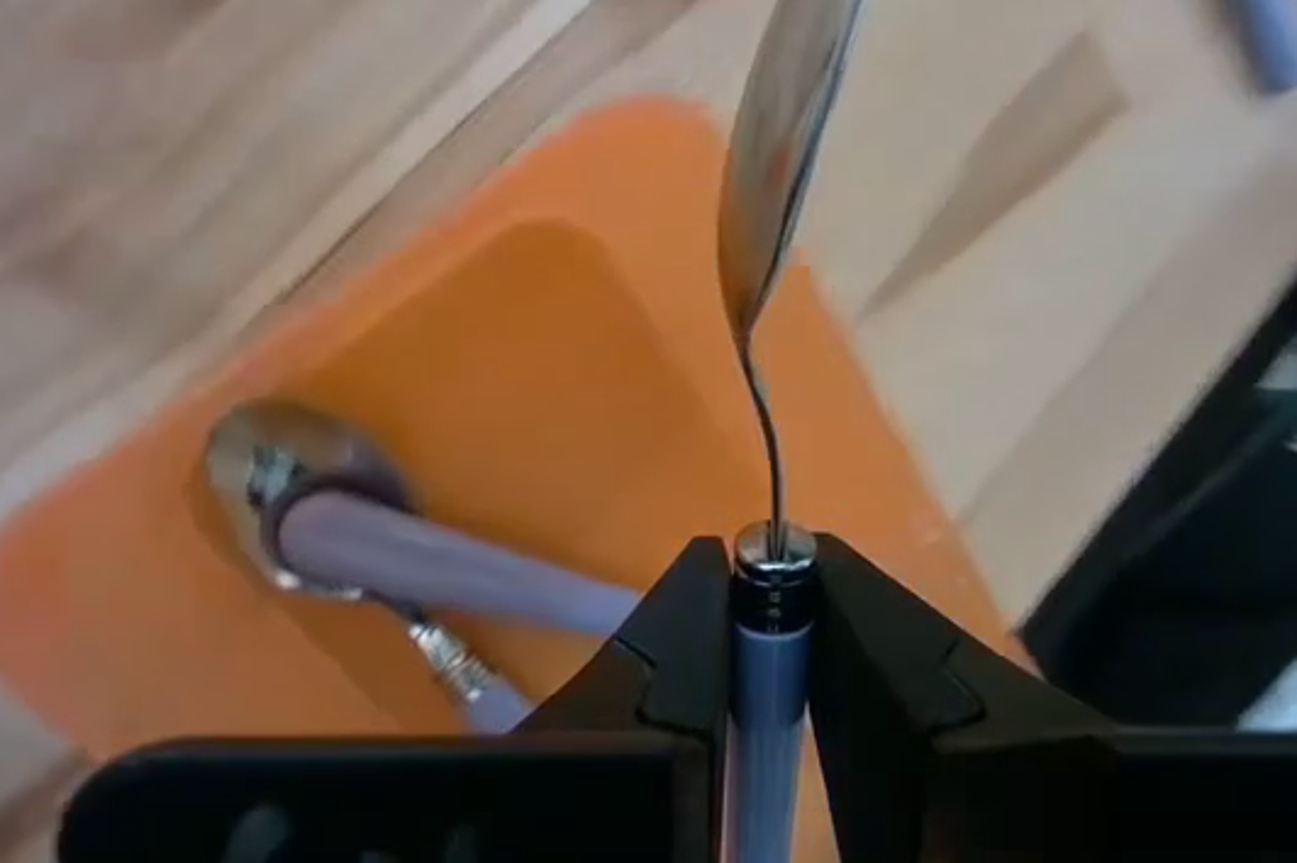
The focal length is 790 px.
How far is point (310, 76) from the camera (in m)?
0.16
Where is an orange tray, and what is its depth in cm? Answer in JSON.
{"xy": [522, 354], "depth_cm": 18.4}
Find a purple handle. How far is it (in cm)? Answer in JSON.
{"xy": [354, 544], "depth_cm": 16.1}
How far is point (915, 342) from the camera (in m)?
0.23
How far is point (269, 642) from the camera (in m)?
0.17
